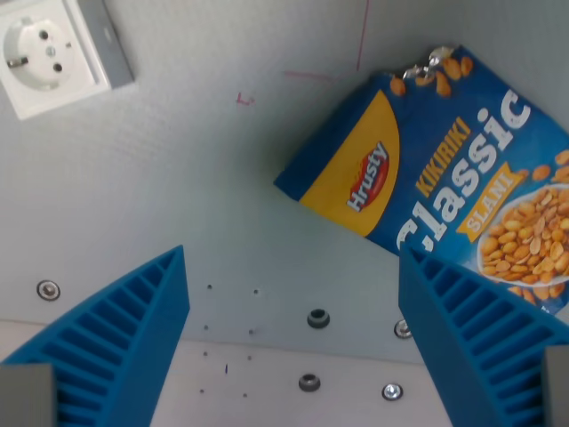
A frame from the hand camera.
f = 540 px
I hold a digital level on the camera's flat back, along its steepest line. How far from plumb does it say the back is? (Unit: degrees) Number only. 70
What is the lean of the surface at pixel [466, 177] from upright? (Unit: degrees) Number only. 86
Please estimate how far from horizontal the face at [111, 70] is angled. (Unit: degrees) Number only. 85
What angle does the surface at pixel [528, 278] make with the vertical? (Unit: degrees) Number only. 69
